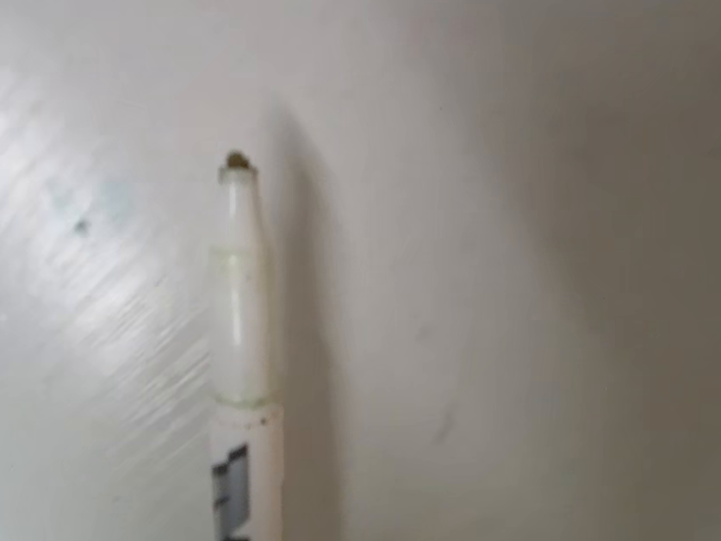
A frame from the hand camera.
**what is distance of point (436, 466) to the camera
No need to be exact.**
4 in

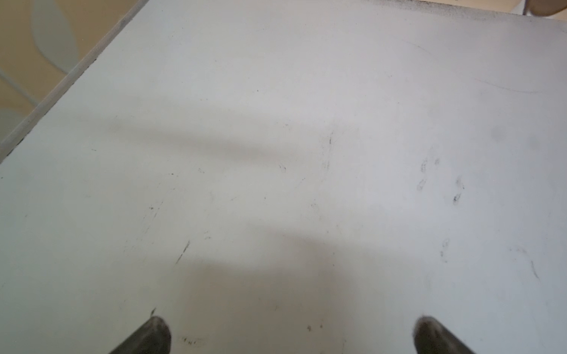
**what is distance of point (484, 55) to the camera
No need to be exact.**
10 in

